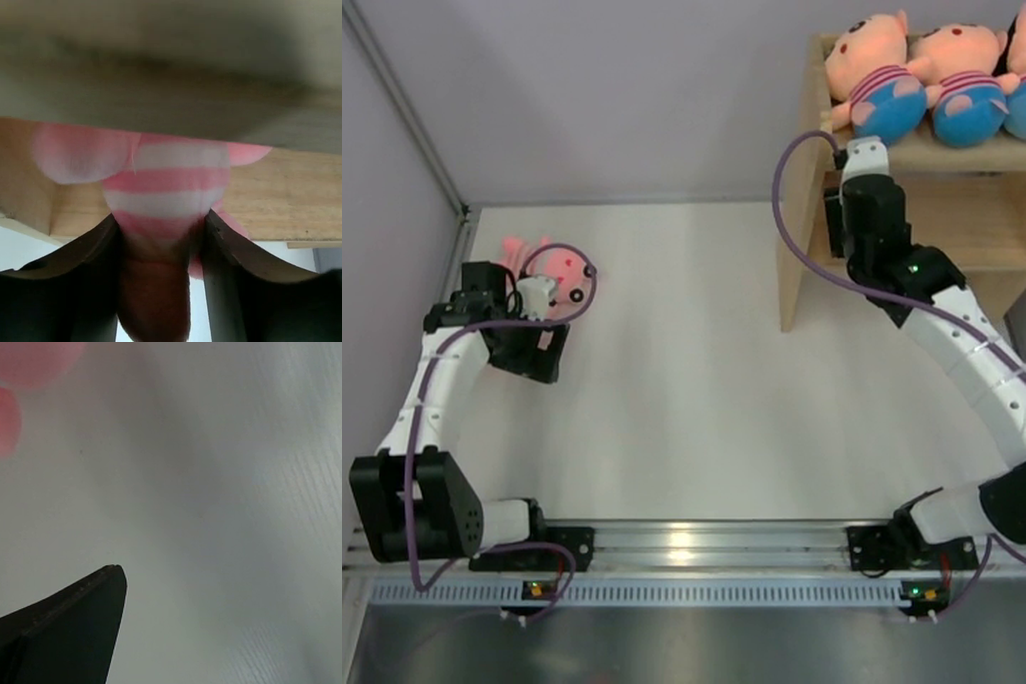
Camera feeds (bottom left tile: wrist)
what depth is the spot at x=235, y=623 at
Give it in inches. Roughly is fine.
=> Approximately 11 in.
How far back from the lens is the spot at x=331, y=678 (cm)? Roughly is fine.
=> The spot at x=331, y=678 sits about 30 cm away.
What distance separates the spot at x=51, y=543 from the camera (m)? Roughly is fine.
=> Estimated at 0.29 m.
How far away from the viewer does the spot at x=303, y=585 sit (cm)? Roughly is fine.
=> Maybe 27 cm.
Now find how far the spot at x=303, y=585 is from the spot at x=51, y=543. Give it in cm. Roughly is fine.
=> I'd say 16 cm.
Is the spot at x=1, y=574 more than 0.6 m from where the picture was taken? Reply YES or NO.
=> NO
